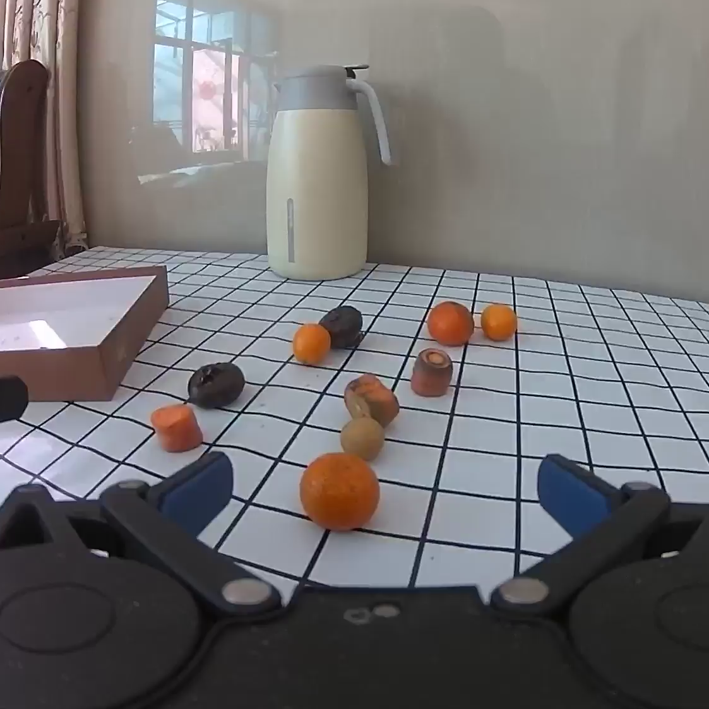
Which way the dark round fruit @ (214, 385) moves to reach the brown box @ (71, 334), left or right in the image: left.
In the photo, the brown box @ (71, 334) appears, relative to the small orange @ (341, 494), more to the left.
To reach the small orange @ (341, 494), the orange carrot stub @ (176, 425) would have to move horizontally in the image, toward the right.
Pushing the small orange @ (341, 494) to the brown box @ (71, 334) moves it, in depth from the camera, farther
Toward the dark round fruit @ (214, 385), the small orange @ (341, 494) must move in the image in this vertical direction: up.
In distance from the camera, the dark round fruit @ (214, 385) compared with the small orange @ (341, 494) is farther.
